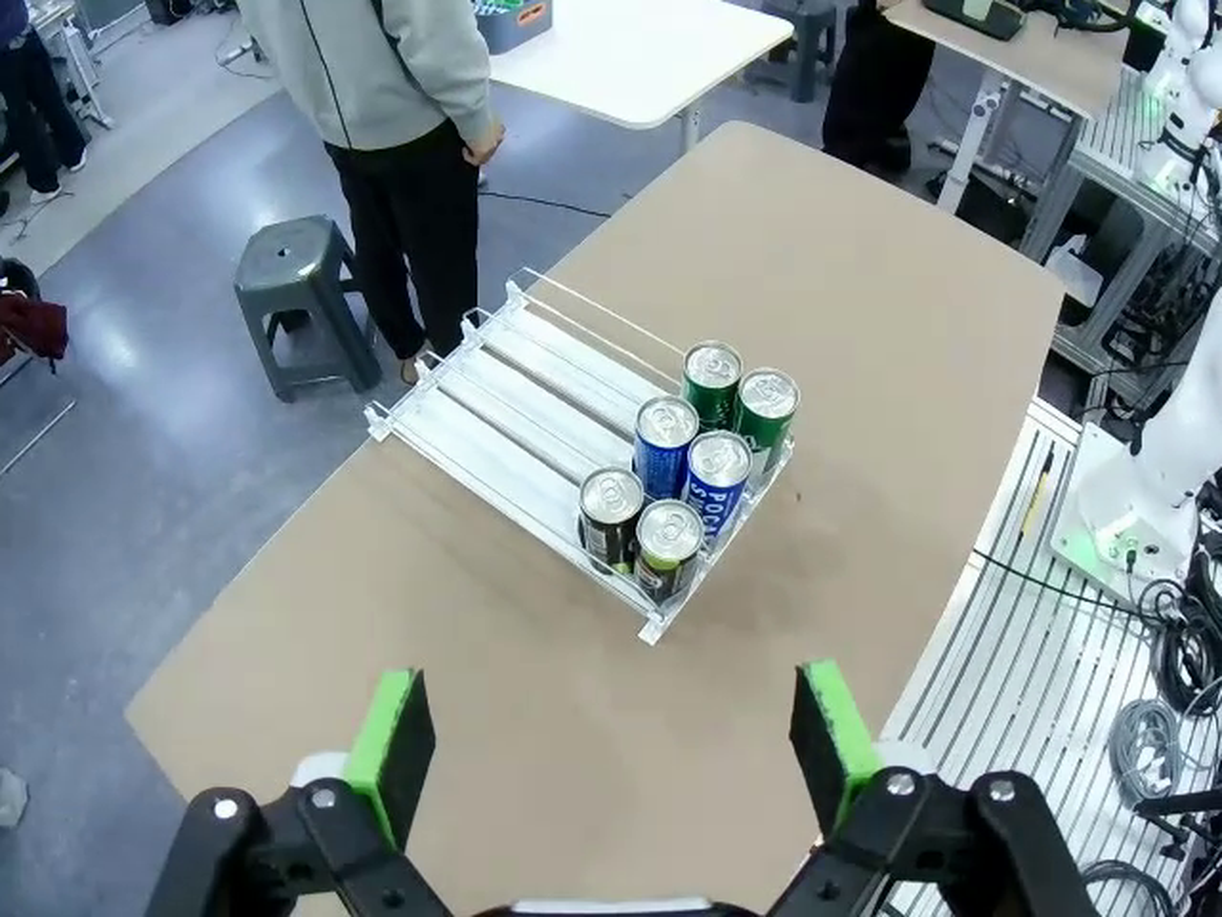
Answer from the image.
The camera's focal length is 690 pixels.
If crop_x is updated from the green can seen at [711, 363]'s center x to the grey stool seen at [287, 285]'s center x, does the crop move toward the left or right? Left.
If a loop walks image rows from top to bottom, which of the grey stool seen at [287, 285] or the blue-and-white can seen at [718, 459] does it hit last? The blue-and-white can.
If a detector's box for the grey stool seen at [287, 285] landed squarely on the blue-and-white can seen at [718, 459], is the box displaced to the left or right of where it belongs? Right.
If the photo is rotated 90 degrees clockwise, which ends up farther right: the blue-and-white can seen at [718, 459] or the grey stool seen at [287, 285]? The grey stool.
